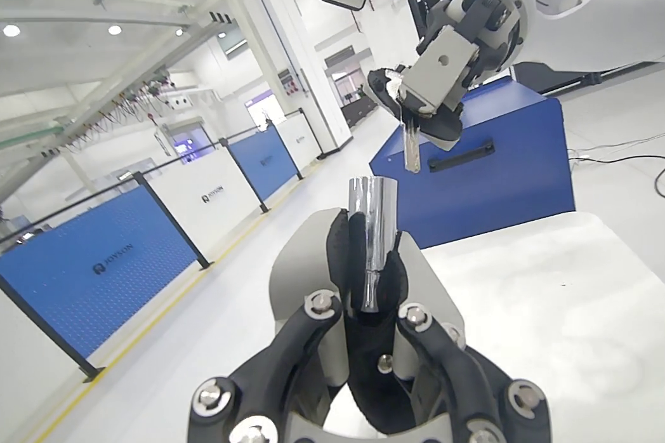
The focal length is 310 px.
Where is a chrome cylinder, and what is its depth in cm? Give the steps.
Pixel: (374, 204)
Edge pixels: (371, 312), (373, 176)
Size in the image = √((373 - 371)² + (312 - 176)²) = 136 px
Actual size ≈ 5.1 cm
Depth = focal length · actual size / size in the image = 310 · 5.1 / 136 = 11.6 cm
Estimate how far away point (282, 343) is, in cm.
7.9
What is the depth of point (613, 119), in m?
2.41
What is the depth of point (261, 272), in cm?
264.4
